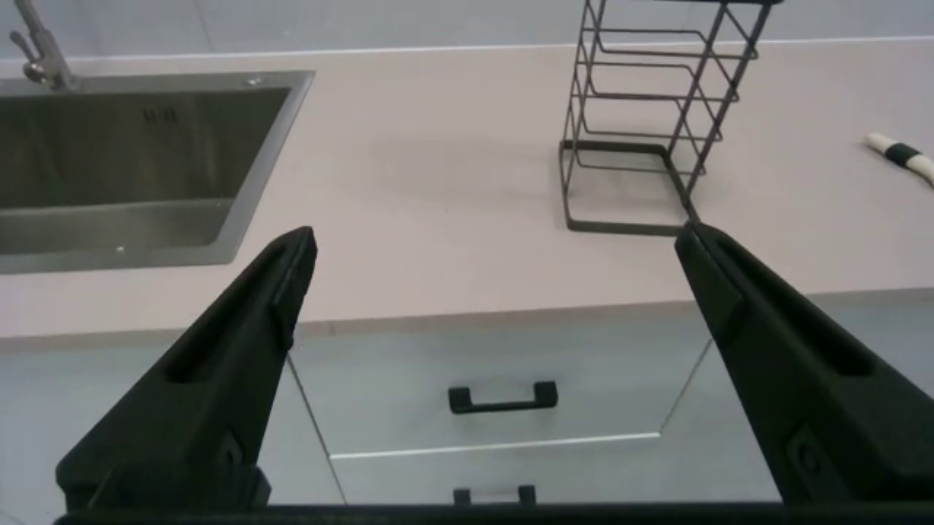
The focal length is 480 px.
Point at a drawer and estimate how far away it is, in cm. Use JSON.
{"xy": [377, 378], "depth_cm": 40.3}
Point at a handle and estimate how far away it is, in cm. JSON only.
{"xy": [546, 388], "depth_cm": 42.9}
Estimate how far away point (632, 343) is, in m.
0.391
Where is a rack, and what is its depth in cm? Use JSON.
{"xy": [644, 60], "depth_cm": 74.1}
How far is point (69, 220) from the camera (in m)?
0.692
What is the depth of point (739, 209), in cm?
44.0
